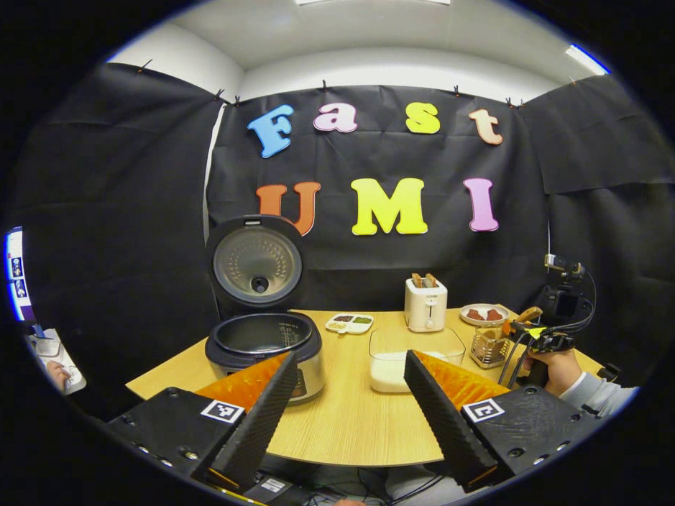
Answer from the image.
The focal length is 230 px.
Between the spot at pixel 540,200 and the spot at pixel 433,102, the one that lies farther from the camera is the spot at pixel 433,102.
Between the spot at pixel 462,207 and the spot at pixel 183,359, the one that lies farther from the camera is the spot at pixel 462,207.
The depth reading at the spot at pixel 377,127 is 95.1cm.
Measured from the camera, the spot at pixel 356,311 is 100.6cm away.
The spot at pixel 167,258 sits 83.7cm from the camera.
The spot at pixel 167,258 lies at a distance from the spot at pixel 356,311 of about 91.8cm.
